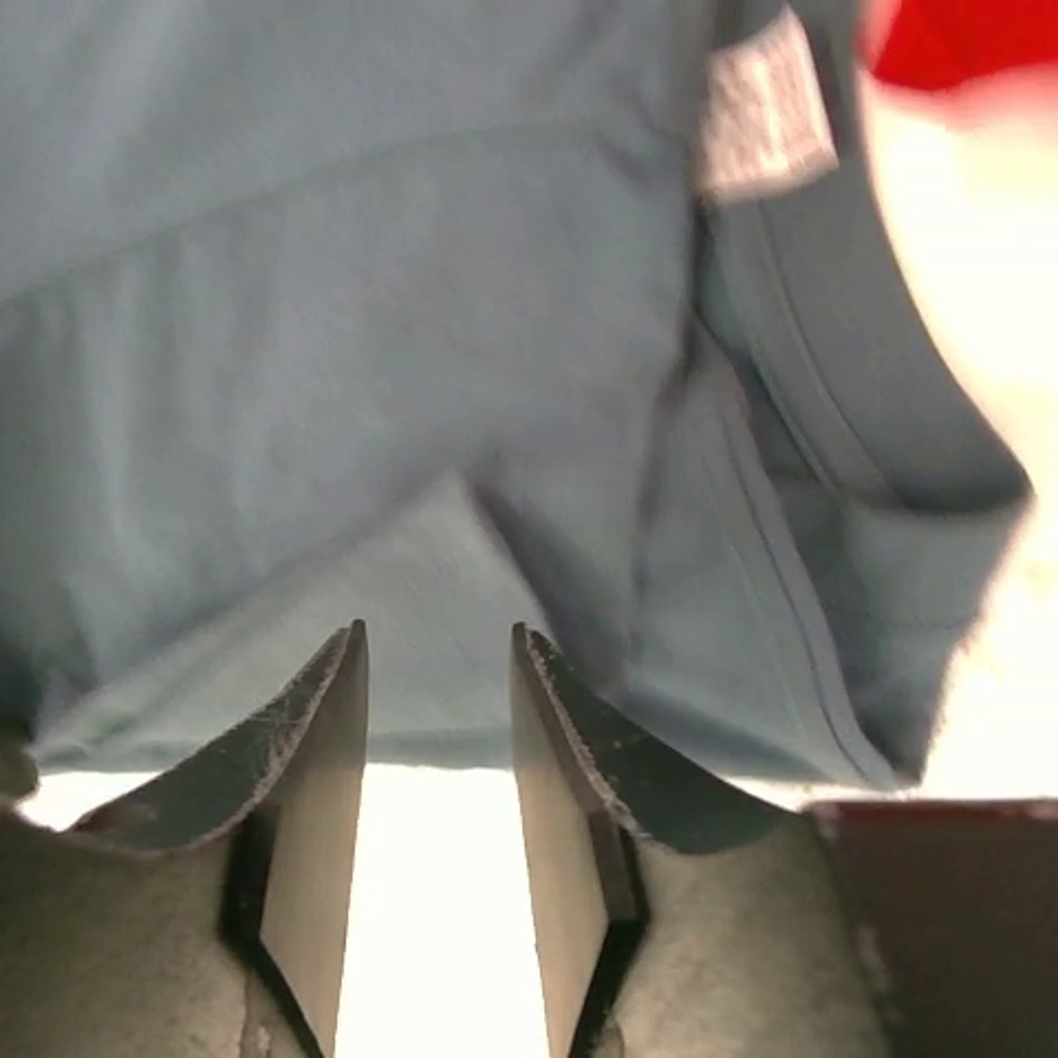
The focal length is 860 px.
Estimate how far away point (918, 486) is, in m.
0.17
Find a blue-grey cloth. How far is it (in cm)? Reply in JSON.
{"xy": [195, 331], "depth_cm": 22.5}
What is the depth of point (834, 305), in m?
0.17
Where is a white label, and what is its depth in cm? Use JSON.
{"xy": [768, 144], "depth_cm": 17.2}
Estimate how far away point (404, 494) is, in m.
0.21
